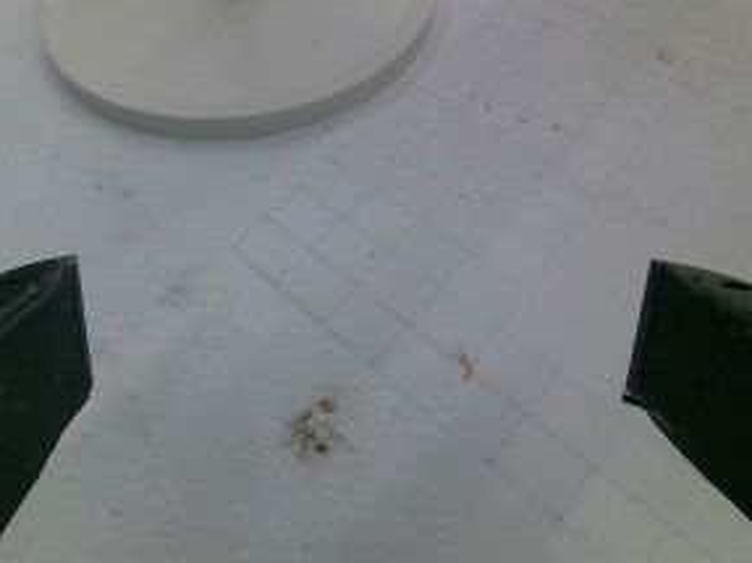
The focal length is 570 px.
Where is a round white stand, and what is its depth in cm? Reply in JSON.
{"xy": [210, 61], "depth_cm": 27.2}
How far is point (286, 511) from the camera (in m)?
0.177
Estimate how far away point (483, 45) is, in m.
0.281
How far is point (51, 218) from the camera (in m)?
0.242
